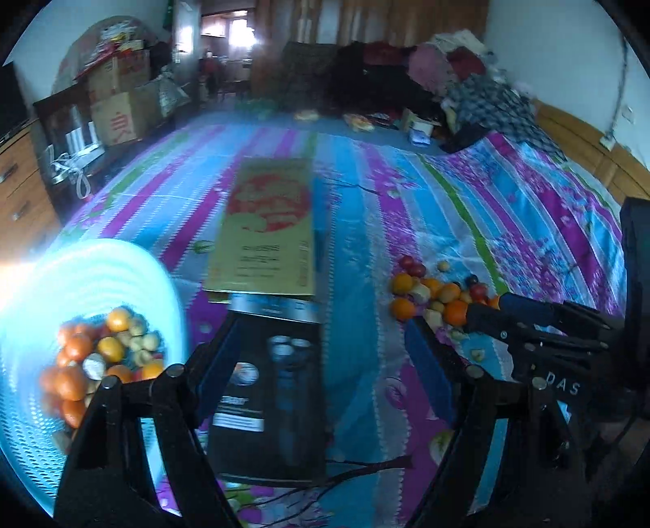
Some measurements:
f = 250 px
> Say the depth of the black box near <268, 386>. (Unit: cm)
approx. 18.2 cm
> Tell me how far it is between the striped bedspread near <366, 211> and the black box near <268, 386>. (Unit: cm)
approx. 44.0 cm
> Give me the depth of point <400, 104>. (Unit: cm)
approx. 129.5 cm
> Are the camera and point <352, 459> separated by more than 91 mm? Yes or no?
yes
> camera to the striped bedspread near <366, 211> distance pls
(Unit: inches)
approx. 21.3 in
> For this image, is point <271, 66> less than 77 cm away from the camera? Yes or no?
no
